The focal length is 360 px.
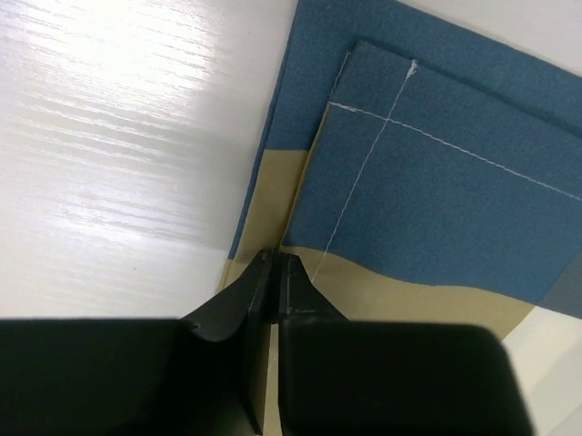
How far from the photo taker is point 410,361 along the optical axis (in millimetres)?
31

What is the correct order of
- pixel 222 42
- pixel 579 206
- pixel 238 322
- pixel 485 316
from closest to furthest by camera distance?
pixel 238 322, pixel 222 42, pixel 579 206, pixel 485 316

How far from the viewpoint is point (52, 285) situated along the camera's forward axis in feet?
0.48

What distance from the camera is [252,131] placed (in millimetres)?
127

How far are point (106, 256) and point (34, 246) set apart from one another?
2.7 centimetres

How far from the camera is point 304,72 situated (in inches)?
4.67

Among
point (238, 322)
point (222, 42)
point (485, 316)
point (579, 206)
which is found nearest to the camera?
point (238, 322)

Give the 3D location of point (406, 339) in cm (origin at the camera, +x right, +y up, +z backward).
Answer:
(1.0, -1.1, -3.2)

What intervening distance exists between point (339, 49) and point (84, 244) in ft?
0.40

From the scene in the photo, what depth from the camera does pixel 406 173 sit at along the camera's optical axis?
0.14 m

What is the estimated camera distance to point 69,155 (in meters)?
0.12

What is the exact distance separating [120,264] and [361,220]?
10.1cm

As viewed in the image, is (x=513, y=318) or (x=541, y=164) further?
(x=513, y=318)

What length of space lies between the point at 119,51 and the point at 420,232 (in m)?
0.13

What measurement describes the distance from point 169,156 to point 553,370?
0.25 meters

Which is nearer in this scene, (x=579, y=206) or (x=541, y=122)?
(x=541, y=122)

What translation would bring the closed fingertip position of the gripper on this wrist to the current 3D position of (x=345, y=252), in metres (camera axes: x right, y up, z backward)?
(0.029, 0.003, -0.006)

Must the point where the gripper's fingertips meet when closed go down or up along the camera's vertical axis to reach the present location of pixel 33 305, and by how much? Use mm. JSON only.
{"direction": "down", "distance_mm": 20}

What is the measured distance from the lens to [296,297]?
0.310ft

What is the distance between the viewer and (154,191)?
133 millimetres

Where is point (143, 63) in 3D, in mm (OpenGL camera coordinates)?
(-47, 50, -112)

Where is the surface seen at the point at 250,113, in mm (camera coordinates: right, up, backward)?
(-14, 37, -124)

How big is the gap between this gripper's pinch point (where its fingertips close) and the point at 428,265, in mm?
71

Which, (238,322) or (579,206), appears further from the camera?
(579,206)

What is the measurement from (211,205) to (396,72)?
82 mm

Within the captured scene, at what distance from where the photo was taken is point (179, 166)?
0.425ft

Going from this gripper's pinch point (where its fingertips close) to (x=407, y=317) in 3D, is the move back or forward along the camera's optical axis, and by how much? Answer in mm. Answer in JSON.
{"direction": "forward", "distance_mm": 27}
